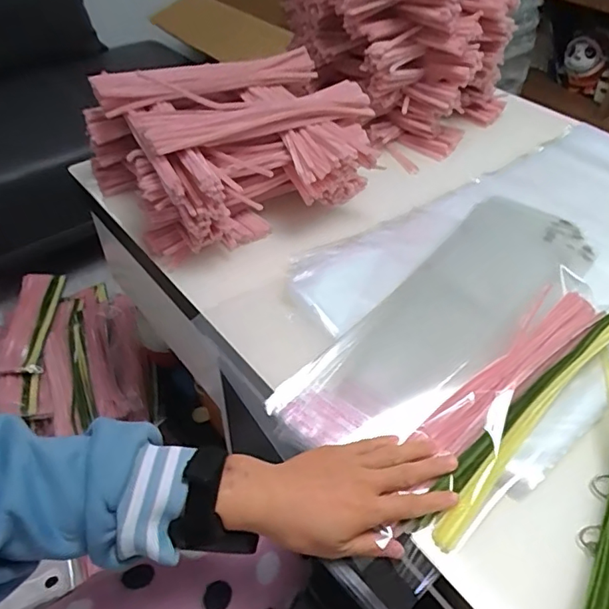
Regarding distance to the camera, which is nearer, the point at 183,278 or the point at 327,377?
the point at 327,377

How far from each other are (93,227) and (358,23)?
75.5 cm

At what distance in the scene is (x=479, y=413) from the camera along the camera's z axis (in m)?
0.456

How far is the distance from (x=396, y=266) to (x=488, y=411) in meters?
0.209

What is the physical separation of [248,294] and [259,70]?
14.15 inches

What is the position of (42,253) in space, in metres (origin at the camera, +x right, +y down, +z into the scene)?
(-0.626, -0.121, 1.255)

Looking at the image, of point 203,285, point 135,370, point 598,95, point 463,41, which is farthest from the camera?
point 598,95

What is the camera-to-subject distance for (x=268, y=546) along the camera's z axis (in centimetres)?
48.6

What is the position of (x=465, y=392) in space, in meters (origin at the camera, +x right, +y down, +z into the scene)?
(0.143, 0.079, 0.469)

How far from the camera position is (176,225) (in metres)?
0.616

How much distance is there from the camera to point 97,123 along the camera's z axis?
68.2 centimetres

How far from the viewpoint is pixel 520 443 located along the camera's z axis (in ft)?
1.465

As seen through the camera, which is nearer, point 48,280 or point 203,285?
point 203,285

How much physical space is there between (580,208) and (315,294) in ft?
1.387

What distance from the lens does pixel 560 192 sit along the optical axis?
761 mm

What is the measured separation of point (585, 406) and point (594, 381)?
0.092ft

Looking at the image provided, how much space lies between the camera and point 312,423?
1.533 ft

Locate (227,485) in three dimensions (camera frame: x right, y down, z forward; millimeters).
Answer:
(-53, 124, 361)

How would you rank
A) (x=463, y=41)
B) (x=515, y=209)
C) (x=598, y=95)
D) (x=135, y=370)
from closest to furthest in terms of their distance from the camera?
(x=515, y=209), (x=463, y=41), (x=135, y=370), (x=598, y=95)

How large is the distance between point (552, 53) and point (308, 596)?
8.419ft

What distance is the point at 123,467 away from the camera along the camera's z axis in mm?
351

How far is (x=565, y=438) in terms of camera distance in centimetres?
46.1

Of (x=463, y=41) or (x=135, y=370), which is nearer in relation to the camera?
(x=463, y=41)
